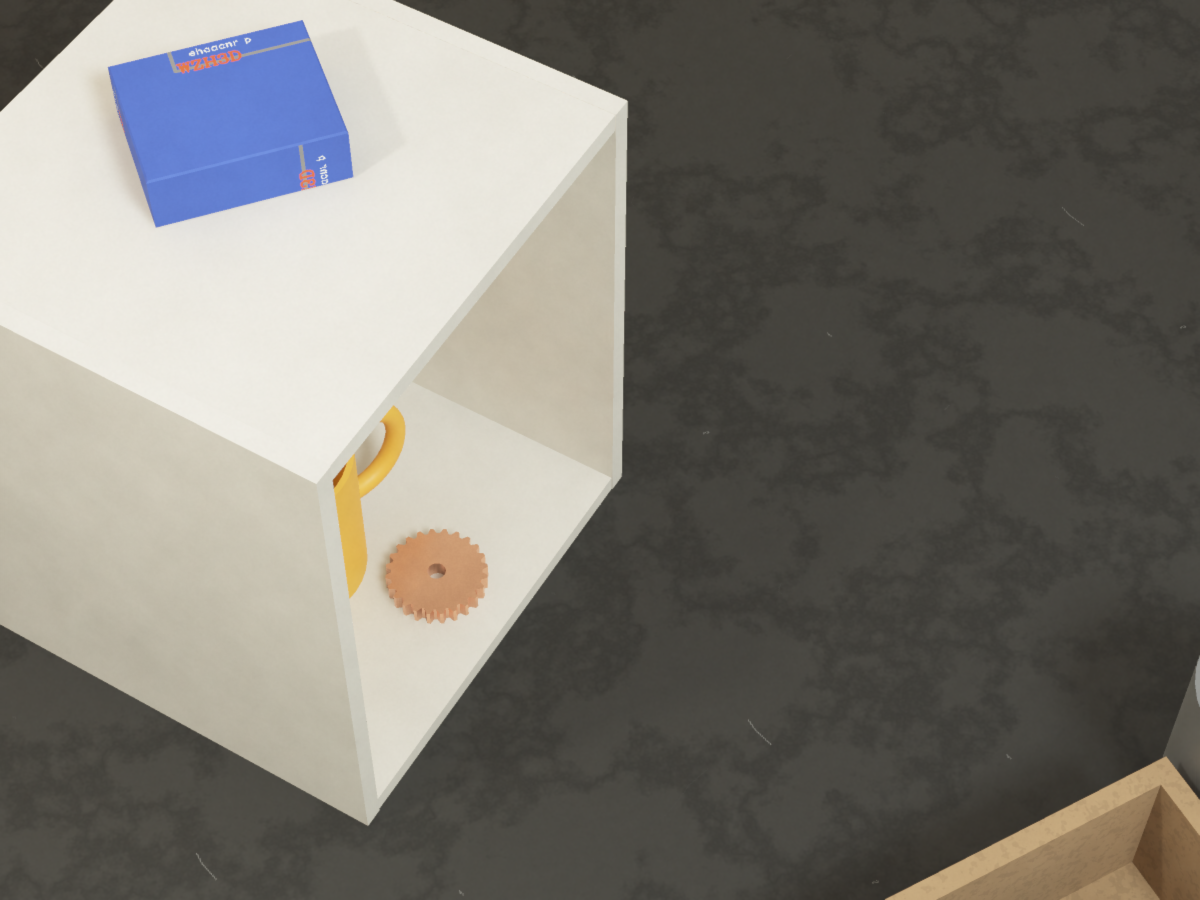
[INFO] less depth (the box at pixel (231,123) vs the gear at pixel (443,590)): The box
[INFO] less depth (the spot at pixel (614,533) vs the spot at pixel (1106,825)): The spot at pixel (1106,825)
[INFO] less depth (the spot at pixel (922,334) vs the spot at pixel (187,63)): The spot at pixel (187,63)
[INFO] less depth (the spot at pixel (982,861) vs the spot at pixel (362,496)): The spot at pixel (982,861)
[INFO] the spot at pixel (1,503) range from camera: 111.4 cm
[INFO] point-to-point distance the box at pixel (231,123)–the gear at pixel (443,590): 29.1 cm
